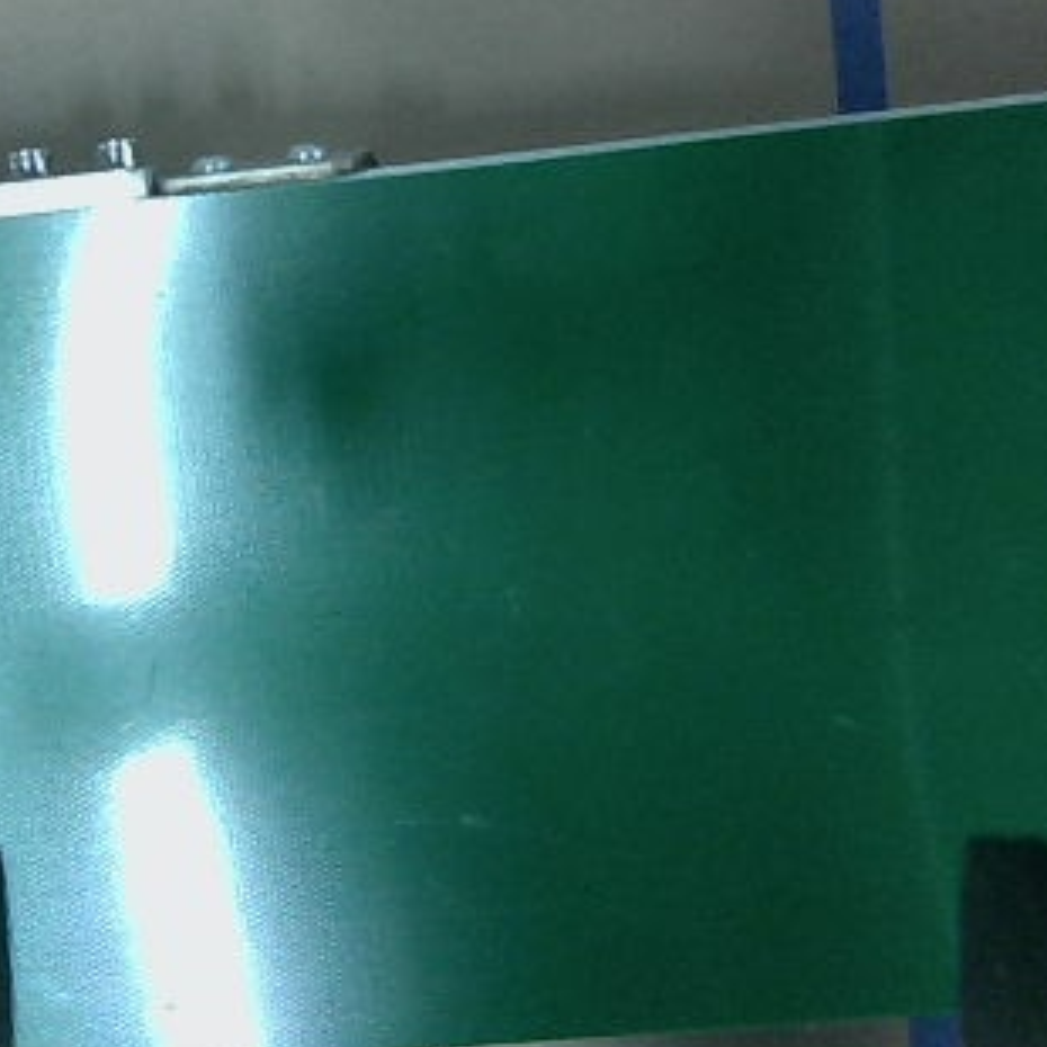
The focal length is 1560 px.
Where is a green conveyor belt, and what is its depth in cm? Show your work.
Pixel: (501, 599)
Endpoints: (562, 161), (657, 1027)
Apparent size = sqrt((657 - 562)**2 + (1027 - 161)**2) = 871 px
Real size ~ 14.7 cm
Distance = focal length * real size / apparent size = 1560 * 14.7 / 871 = 26.3 cm
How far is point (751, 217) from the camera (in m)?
0.252
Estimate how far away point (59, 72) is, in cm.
32.0
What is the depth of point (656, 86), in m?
0.315
